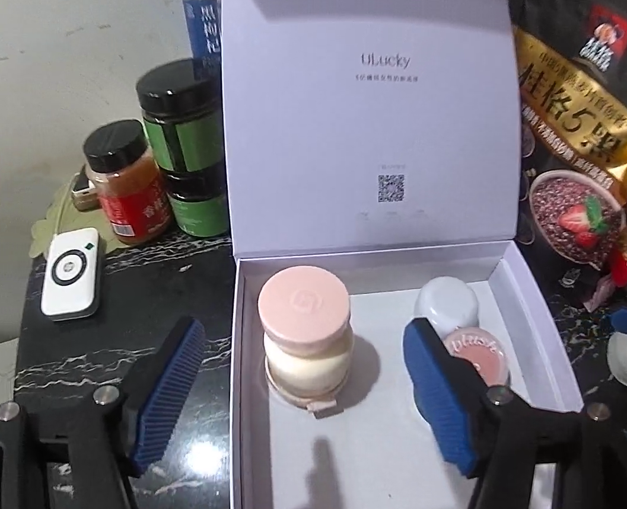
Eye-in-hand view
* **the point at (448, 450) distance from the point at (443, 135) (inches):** 8.6
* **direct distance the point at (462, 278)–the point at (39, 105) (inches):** 19.2
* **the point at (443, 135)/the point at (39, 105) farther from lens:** point at (39, 105)
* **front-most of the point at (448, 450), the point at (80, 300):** point at (448, 450)
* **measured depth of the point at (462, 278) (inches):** 11.9
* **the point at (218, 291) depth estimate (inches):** 12.2
